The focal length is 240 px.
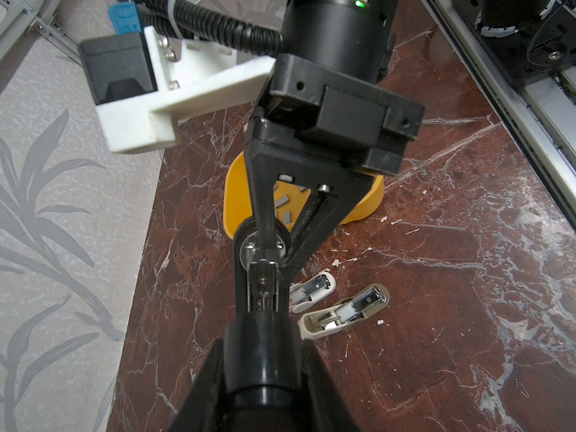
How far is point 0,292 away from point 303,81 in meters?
0.60

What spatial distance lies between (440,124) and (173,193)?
22.75 inches

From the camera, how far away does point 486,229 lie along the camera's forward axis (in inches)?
10.80

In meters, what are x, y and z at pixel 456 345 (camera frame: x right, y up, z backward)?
(0.161, -0.116, -0.250)

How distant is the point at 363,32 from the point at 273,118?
5.3cm

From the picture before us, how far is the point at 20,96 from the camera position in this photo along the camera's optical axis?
0.47m

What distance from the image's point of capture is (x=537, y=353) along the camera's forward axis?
0.23 metres

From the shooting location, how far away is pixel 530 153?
0.29m

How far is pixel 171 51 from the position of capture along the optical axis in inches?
4.60

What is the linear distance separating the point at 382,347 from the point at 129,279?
57.6 centimetres

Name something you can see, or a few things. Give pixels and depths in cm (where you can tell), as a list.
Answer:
- loose staples (284, 201)
- yellow tray (230, 194): 41.0 cm

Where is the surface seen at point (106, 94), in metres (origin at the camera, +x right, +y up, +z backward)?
(-0.081, 0.050, -0.100)

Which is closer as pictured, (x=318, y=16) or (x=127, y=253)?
(x=318, y=16)

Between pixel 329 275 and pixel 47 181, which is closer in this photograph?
pixel 329 275

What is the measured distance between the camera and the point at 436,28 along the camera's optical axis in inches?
15.68

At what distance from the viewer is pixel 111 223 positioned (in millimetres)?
564

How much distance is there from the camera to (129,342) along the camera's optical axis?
484mm

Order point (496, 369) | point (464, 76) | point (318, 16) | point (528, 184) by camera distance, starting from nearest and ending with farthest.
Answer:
point (318, 16)
point (496, 369)
point (528, 184)
point (464, 76)
